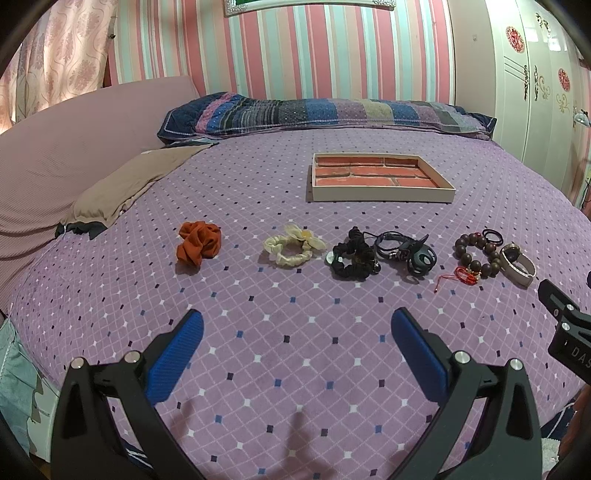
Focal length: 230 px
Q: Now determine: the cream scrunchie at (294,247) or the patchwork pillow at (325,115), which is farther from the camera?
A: patchwork pillow
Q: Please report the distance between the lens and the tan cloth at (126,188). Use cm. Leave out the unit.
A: 63.2
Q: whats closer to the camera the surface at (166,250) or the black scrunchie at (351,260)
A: black scrunchie at (351,260)
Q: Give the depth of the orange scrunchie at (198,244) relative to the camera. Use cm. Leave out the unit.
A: 30.3
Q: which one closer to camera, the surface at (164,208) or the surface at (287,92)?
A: surface at (164,208)
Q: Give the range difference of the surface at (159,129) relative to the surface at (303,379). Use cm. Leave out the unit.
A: 93.6
